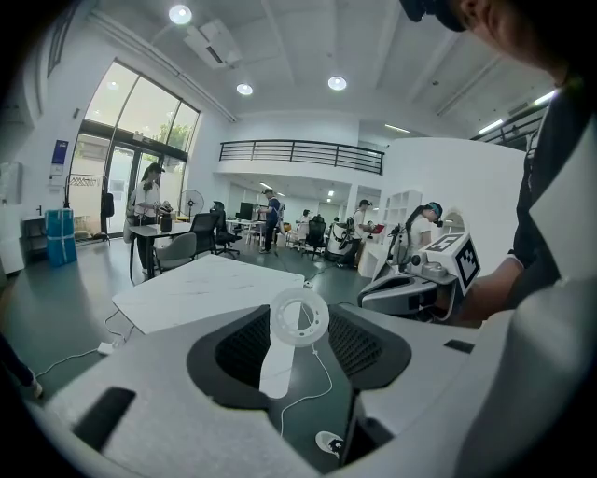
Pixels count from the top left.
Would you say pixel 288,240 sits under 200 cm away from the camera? nope
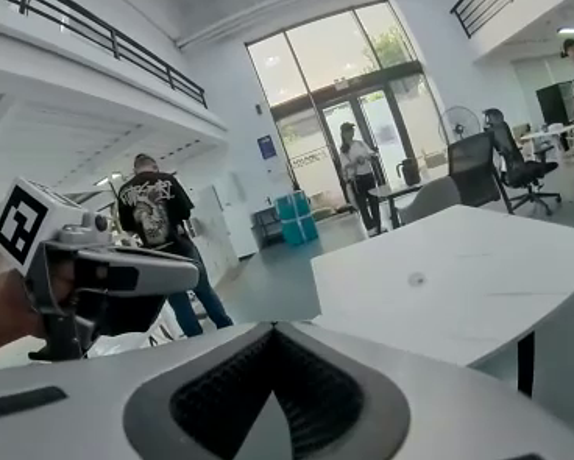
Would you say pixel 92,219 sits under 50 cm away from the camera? yep
